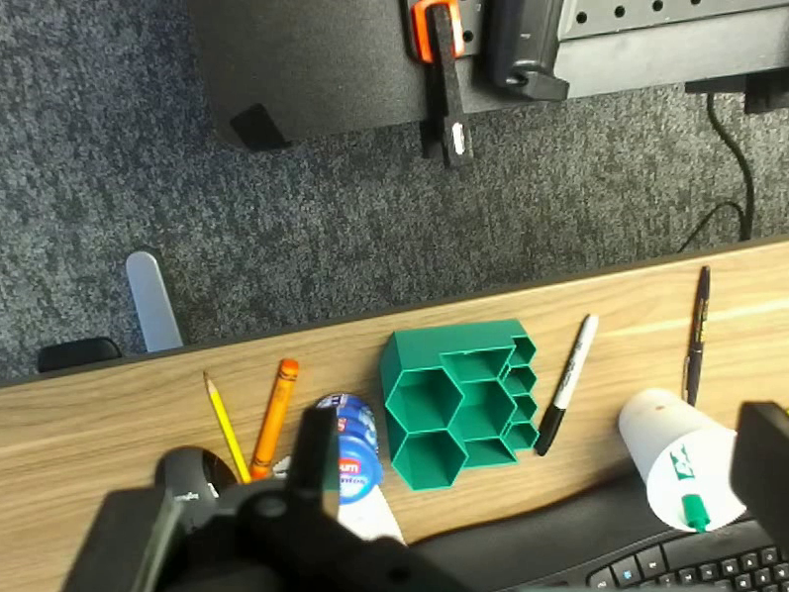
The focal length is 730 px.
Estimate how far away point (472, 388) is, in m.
0.618
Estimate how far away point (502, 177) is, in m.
1.337
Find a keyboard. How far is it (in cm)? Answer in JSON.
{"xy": [537, 540], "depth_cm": 66.3}
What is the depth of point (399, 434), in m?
0.593
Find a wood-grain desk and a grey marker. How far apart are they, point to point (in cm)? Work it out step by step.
Wood-grain desk: pixel (22, 444), depth: about 62.7 cm
Grey marker: pixel (571, 376), depth: about 63.7 cm
Offset in the image plane: about 48.0 cm
Depth offset = 63.7 - 62.7 = 1.0 cm
Total distance = sqrt(offset in the image plane^2 + depth offset^2) = sqrt(48.0^2 + 1.0^2) = 48.0 cm
